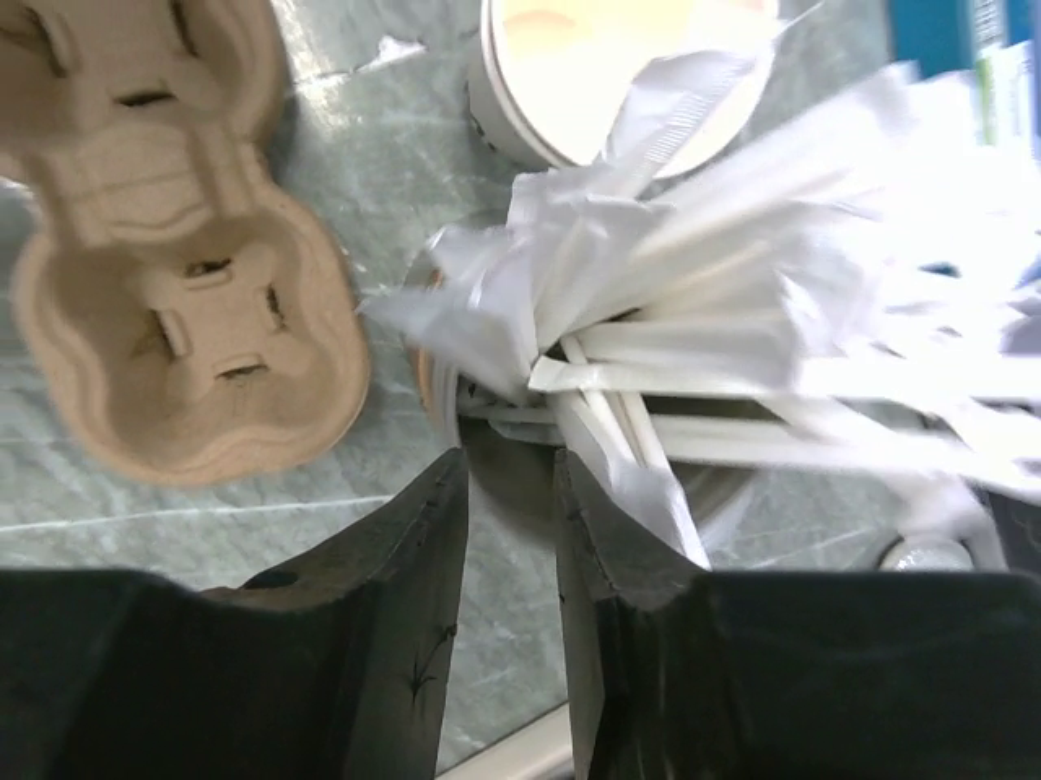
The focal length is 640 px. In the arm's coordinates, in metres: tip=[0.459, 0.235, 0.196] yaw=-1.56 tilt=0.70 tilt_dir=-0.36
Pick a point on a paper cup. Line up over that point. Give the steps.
Paper cup: at (555, 64)
Spot straight below the gripper: (420, 345)
Gap right in the picture ≈ 0.065 m
Gap up in the picture ≈ 0.130 m
Picture right, in the arm's axes = (cos(yaw), sin(yaw)) = (cos(-1.56), sin(-1.56)) = (0.011, -1.000)
Picture up, in the arm's axes = (-sin(yaw), cos(yaw)) = (1.000, 0.011)
Move = gap right × picture right + gap up × picture up = 0.065 × (0.011, -1.000) + 0.130 × (1.000, 0.011) = (0.131, -0.064) m
Goal = tip + move = (0.459, 0.235) + (0.131, -0.064) = (0.590, 0.171) m
Length of the move = √(0.131² + (-0.064)²) = 0.146 m
Already lined up (within 0.02 m)? 0.146 ≥ 0.02, so no
